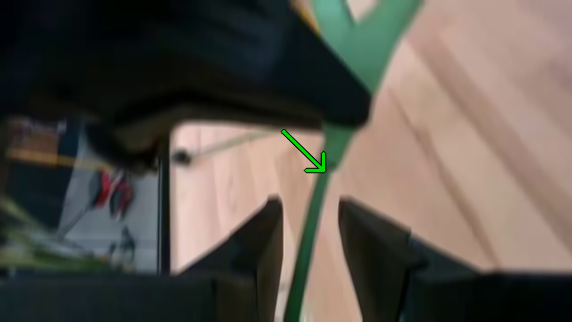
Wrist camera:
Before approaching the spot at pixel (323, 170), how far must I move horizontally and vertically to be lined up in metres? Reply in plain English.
To face the spot at pixel (323, 170) head-on, the hand should translate 0.000 m to the right and 0.024 m up.
